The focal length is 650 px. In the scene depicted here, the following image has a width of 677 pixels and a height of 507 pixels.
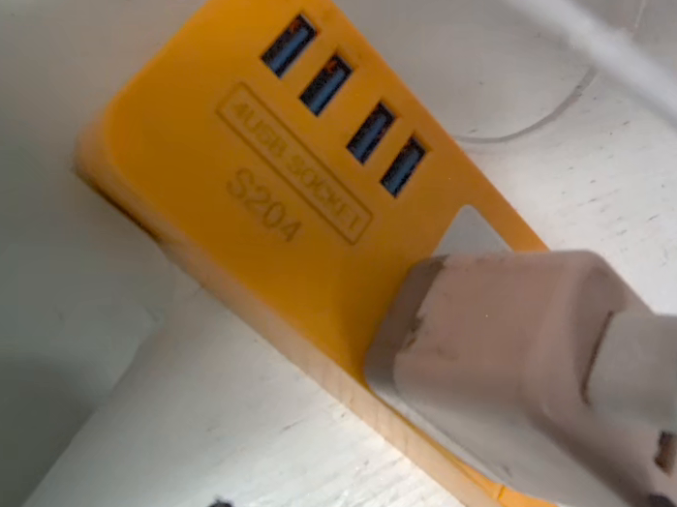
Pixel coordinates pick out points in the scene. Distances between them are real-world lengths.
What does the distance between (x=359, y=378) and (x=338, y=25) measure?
58 mm

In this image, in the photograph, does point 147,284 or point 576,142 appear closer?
point 147,284

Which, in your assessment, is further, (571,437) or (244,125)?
(244,125)

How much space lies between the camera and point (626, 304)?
8.8 cm

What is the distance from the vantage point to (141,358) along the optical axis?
5.35 inches

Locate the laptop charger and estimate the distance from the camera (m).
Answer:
(501, 400), 0.085 m

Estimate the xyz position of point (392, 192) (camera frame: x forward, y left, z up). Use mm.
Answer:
(119, -10, 11)

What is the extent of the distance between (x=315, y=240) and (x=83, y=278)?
0.046 m

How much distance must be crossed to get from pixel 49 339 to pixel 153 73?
5.1 cm

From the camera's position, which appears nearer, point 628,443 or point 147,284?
point 628,443

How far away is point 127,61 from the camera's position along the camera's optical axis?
0.445 ft

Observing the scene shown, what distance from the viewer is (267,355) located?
14.8 cm

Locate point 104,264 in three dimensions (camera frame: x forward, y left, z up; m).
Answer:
(0.132, 0.043, -0.001)

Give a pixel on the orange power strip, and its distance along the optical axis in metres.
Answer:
(247, 156), 0.109 metres

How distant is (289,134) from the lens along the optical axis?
0.111m

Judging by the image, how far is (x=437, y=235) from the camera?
0.122 metres

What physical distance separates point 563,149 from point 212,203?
0.121 m

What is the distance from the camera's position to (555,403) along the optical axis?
8.2 cm

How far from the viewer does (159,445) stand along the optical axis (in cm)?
13.8
